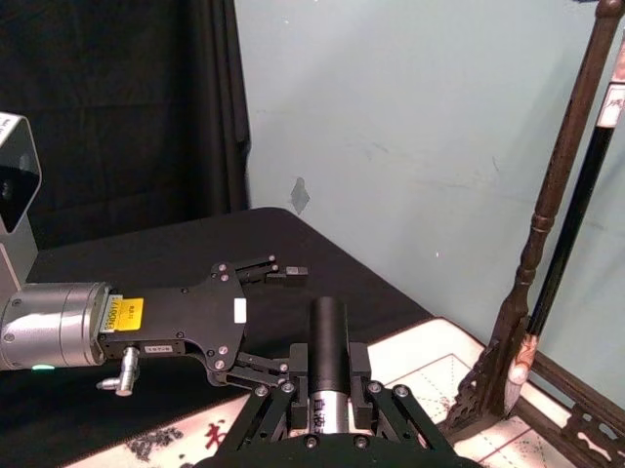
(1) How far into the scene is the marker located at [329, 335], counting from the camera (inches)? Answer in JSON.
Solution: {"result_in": 6.4}
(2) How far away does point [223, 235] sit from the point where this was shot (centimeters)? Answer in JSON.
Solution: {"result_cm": 67.8}
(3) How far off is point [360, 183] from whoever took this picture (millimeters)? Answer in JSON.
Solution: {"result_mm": 564}
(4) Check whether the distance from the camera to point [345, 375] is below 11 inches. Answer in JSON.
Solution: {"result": true}
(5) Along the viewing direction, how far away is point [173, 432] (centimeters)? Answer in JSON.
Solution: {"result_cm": 32.8}
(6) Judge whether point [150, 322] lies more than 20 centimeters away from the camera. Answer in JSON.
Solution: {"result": true}
